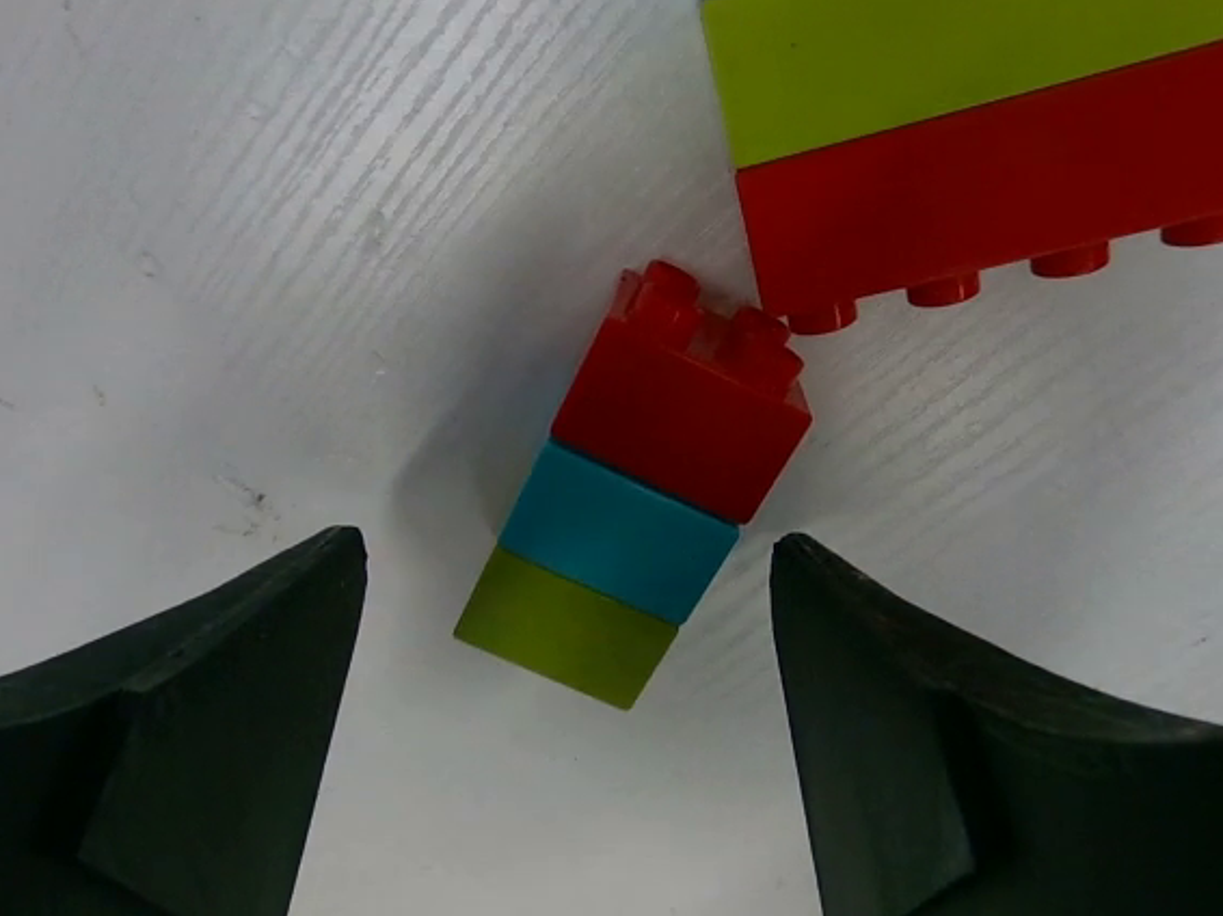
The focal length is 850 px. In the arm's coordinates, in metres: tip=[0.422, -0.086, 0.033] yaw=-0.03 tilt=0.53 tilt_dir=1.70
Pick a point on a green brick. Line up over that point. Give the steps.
Green brick: pixel (536, 618)
Going straight down, the gripper lands at: (560, 550)
Error right in the picture: about -0.002 m
Error up in the picture: about -0.002 m
Picture right, in the arm's axes = (cos(yaw), sin(yaw)) = (cos(-0.03), sin(-0.03)) = (1.000, -0.030)
Picture up, in the arm's axes = (-sin(yaw), cos(yaw)) = (0.030, 1.000)
Move = error right * picture right + error up * picture up = -0.002 * (1.000, -0.030) + (-0.002) * (0.030, 1.000) = (-0.002, -0.002) m
New position = tip + move = (0.422, -0.086) + (-0.002, -0.002) = (0.420, -0.088) m
Distance to move = sqrt((-0.002)^2 + (-0.002)^2) = 0.003 m
Already lined up (within 0.02 m)? 0.003 < 0.02, so yes
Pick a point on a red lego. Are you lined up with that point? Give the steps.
Red lego: pixel (683, 398)
Going straight down, the gripper lands at: (560, 550)
Error right in the picture: about 0.020 m
Error up in the picture: about 0.035 m
Picture right, in the arm's axes = (cos(yaw), sin(yaw)) = (cos(-0.03), sin(-0.03)) = (1.000, -0.030)
Picture up, in the arm's axes = (-sin(yaw), cos(yaw)) = (0.030, 1.000)
Move = error right * picture right + error up * picture up = 0.020 * (1.000, -0.030) + 0.035 * (0.030, 1.000) = (0.021, 0.034) m
New position = tip + move = (0.422, -0.086) + (0.021, 0.034) = (0.443, -0.052) m
Distance to move = sqrt(0.021^2 + 0.034^2) = 0.040 m
Lined up (within 0.02 m)? 0.040 >= 0.02, so no
